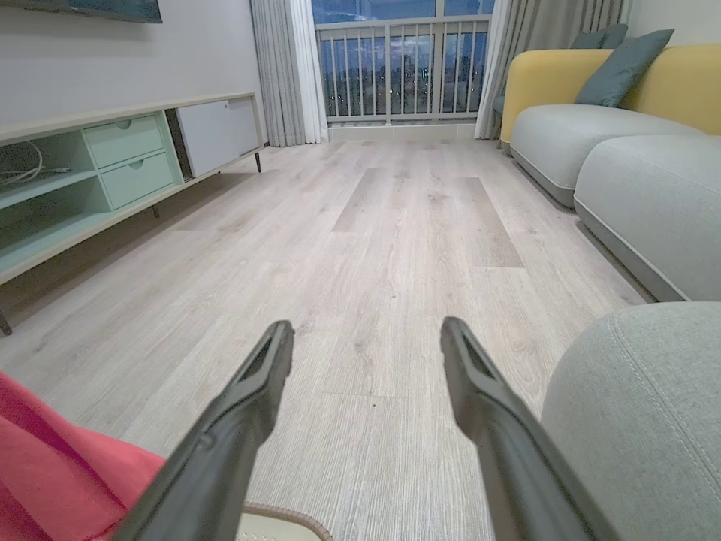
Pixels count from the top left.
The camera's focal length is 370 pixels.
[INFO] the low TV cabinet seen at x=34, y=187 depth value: 1.170 metres
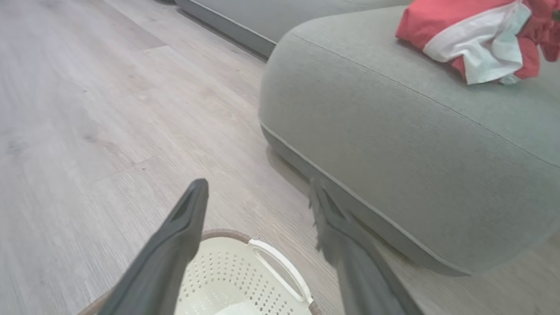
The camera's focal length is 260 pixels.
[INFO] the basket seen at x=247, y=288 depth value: 0.450 metres
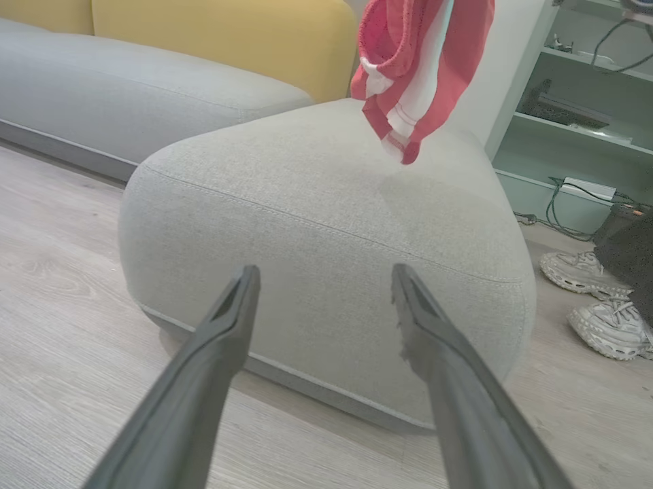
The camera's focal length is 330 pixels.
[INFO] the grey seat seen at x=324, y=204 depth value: 0.427 metres
